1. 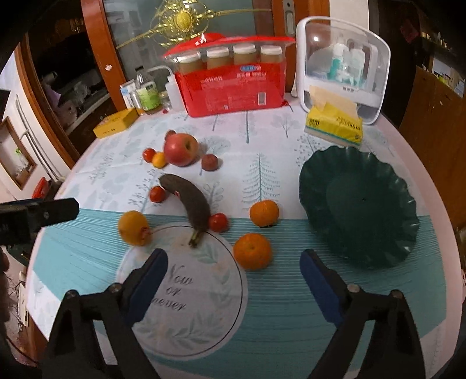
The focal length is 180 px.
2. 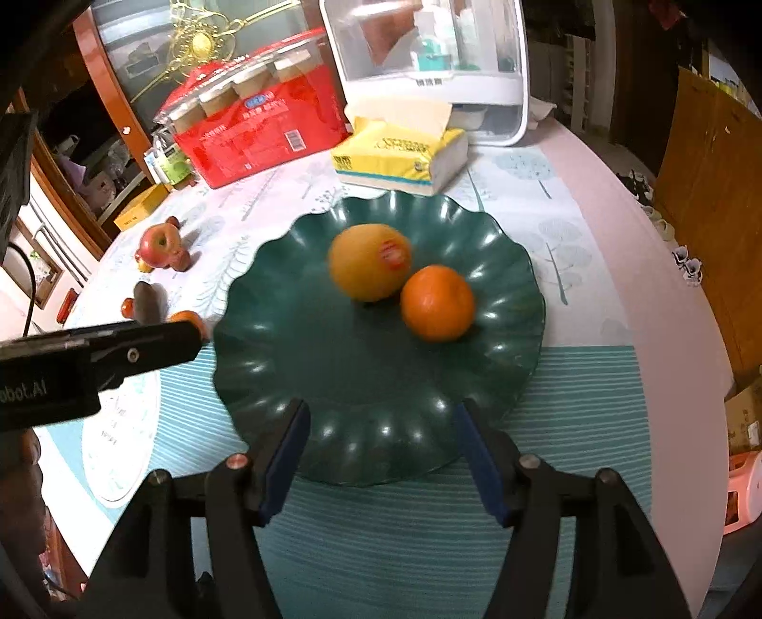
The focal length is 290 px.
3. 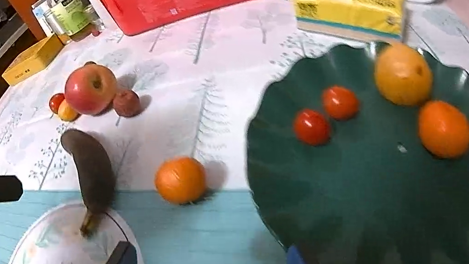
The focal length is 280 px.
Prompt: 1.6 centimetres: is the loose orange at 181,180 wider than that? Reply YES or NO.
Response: YES

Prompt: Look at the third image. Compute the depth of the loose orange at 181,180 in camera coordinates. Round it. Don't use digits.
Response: Twenty centimetres

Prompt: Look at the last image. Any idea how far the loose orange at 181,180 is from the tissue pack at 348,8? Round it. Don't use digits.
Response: Twenty-six centimetres

